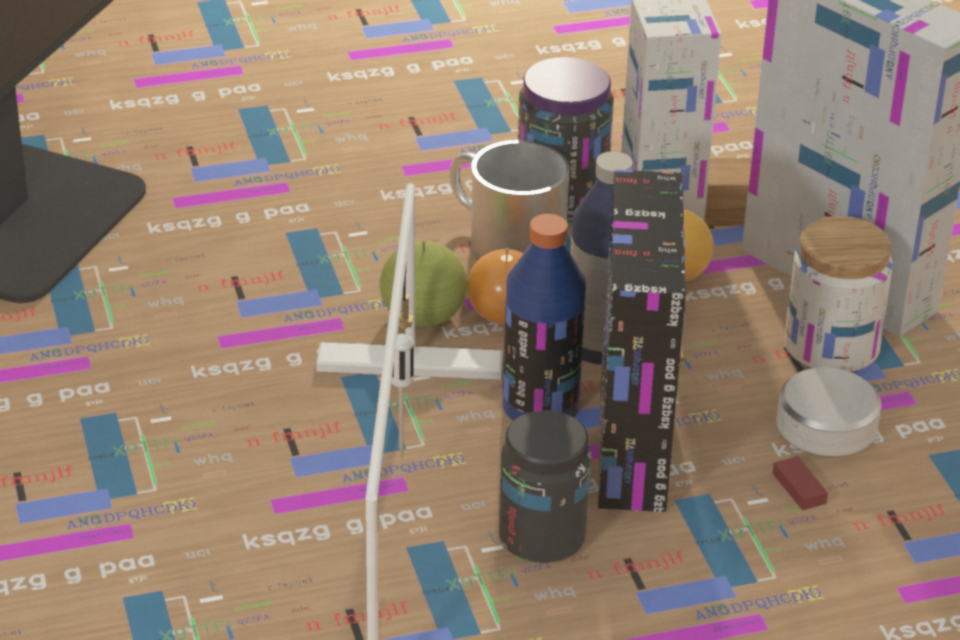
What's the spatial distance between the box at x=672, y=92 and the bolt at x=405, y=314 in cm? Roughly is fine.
37cm
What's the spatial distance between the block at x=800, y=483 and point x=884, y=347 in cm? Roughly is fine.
22cm
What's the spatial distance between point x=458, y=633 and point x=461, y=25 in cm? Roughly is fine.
92cm
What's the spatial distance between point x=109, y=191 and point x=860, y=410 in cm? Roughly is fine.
75cm
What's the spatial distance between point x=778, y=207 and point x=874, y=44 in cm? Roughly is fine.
22cm
